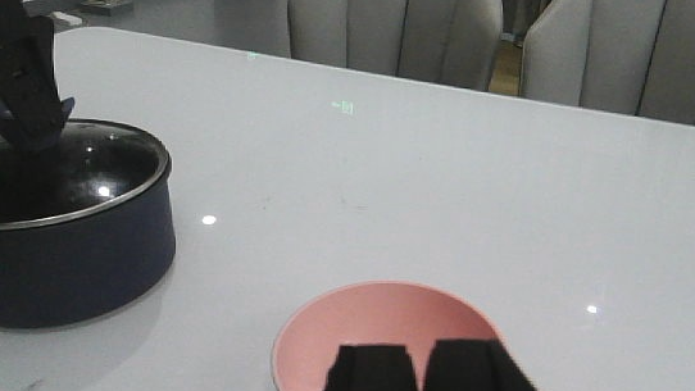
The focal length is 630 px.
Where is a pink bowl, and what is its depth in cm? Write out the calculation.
Position in the image: (410, 316)
Endpoints: (272, 369), (475, 309)
Size in pixels = √((475 - 272)² + (369 - 309)²) = 212 px
Real size ≈ 13.7 cm
Distance from the camera = focal length · real size / size in pixels = 630 · 13.7 / 212 = 40.7 cm
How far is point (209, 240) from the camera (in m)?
0.557
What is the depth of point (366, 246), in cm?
56.3
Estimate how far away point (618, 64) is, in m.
1.242
